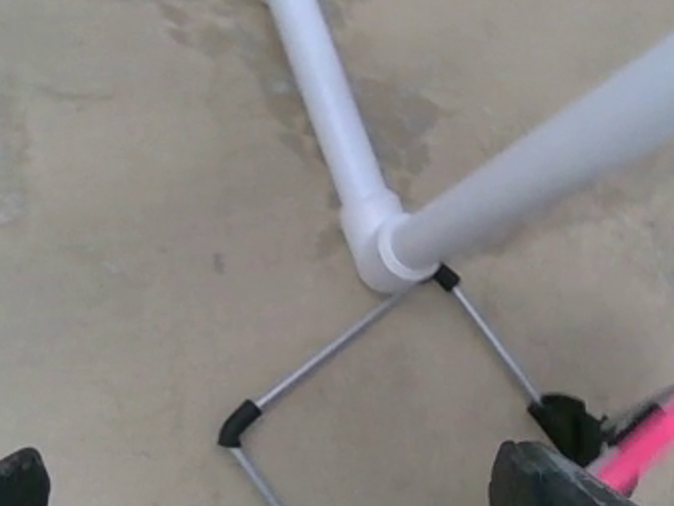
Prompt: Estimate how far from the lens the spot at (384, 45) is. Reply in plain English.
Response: From the lens, the spot at (384, 45) is about 50.2 cm away.

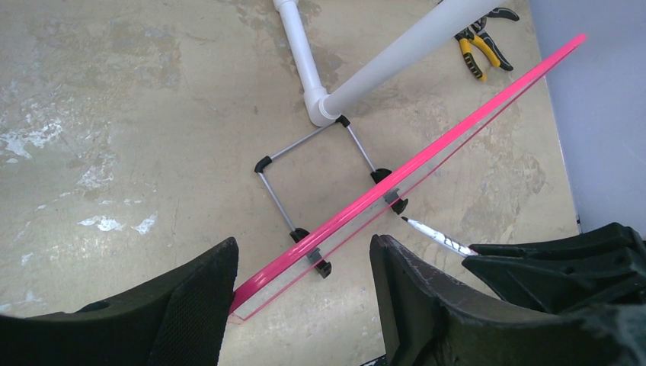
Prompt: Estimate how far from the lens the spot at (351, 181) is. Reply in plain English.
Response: From the lens, the spot at (351, 181) is about 47.6 cm away.

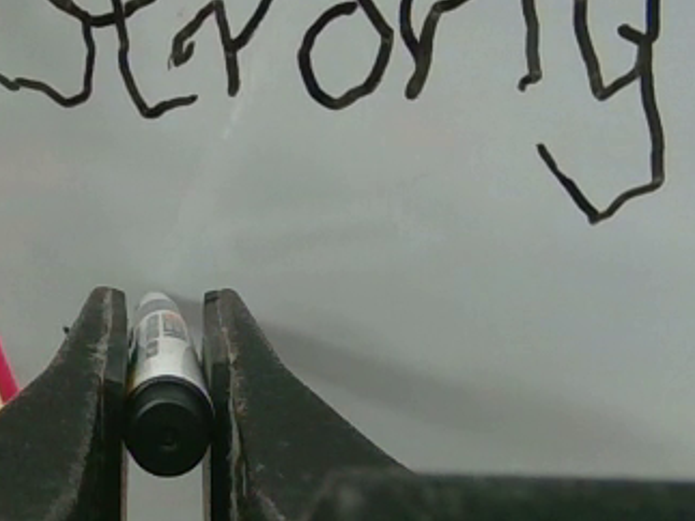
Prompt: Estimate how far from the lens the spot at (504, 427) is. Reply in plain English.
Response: From the lens, the spot at (504, 427) is about 24.3 cm away.

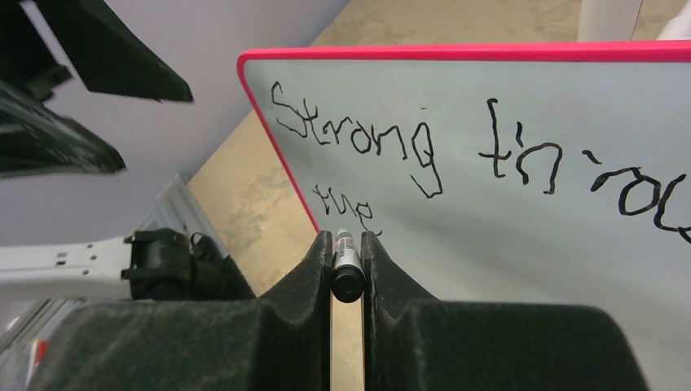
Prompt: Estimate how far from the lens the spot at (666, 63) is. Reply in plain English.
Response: From the lens, the spot at (666, 63) is about 12.4 cm away.

